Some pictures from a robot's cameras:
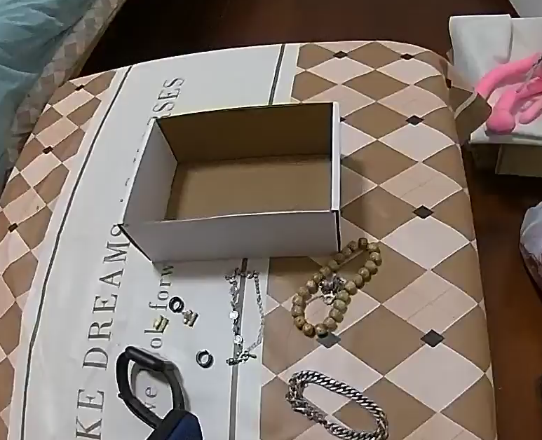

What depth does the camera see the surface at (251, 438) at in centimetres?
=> 30.3 cm.
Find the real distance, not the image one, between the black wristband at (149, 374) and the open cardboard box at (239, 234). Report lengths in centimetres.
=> 14.2 cm.
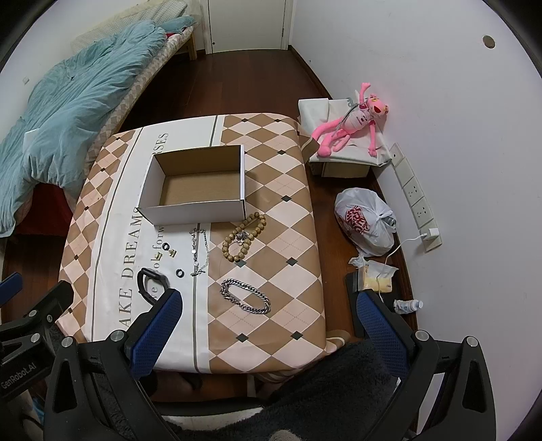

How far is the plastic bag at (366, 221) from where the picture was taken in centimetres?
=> 67.3 cm.
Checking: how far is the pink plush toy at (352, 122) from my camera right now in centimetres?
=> 77.0 cm.
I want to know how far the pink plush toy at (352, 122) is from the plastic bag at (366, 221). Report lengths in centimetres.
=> 44.8 cm.
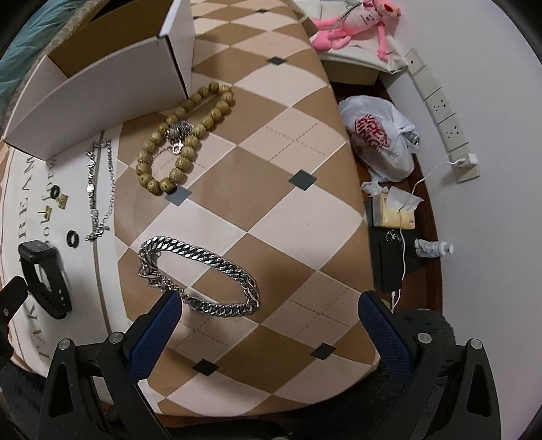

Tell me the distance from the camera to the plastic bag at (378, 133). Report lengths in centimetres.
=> 46.1 cm.
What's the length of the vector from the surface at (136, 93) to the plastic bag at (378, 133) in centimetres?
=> 52.3 cm.
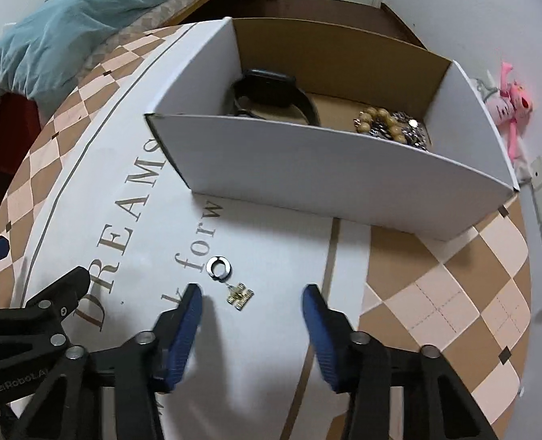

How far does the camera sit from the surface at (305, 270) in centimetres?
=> 13.3 cm.
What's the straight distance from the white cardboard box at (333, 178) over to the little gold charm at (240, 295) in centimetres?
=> 7.6 cm.
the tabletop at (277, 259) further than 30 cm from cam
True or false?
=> False.
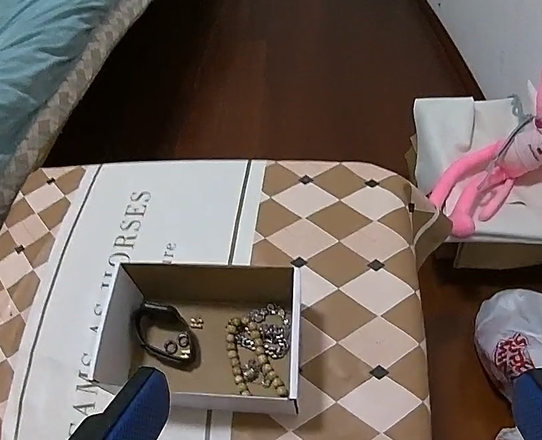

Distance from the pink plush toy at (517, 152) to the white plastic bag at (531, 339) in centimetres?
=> 40.1 cm.
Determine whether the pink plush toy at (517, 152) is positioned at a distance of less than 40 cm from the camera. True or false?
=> False.
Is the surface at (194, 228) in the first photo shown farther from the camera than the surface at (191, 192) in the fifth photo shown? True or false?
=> False.
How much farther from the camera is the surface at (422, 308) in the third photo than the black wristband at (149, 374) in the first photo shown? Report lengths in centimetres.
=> 23.3 cm.
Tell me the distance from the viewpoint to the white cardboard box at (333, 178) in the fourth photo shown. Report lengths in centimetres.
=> 10.9 cm.
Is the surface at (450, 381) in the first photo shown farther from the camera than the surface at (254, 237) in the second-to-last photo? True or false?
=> True.
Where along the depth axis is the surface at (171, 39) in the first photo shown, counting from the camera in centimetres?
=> 143.5 cm.
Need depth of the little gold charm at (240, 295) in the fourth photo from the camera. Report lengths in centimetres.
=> 12.6 cm.
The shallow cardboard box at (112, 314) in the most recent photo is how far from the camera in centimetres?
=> 36.2 cm.
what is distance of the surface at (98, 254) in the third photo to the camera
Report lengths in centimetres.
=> 11.9 cm.
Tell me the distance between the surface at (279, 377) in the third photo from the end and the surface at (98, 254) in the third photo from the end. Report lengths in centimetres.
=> 16.0 cm.
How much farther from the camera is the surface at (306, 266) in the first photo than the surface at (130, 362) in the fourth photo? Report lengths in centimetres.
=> 31.4 cm.
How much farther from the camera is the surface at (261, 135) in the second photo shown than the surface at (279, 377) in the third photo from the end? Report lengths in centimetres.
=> 33.4 cm.
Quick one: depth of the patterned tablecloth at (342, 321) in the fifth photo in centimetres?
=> 40.2 cm.
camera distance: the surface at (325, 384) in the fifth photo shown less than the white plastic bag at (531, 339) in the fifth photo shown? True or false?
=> True.
